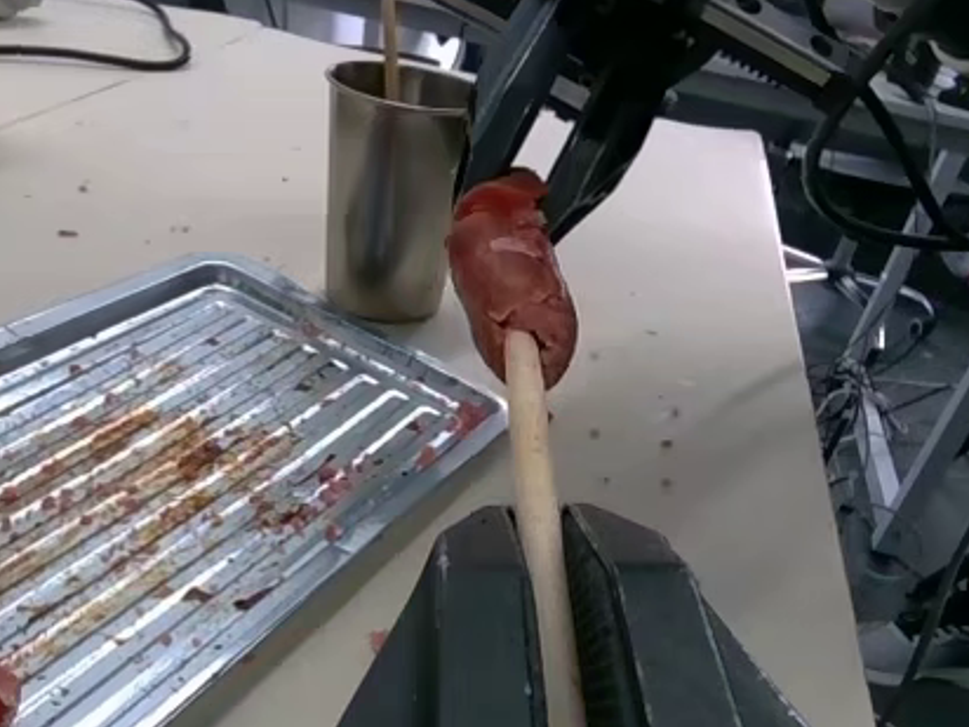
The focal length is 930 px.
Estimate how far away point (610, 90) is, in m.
0.23
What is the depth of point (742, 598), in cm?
26.6
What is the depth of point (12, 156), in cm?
45.7
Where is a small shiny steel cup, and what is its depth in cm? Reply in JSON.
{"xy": [396, 149], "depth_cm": 33.0}
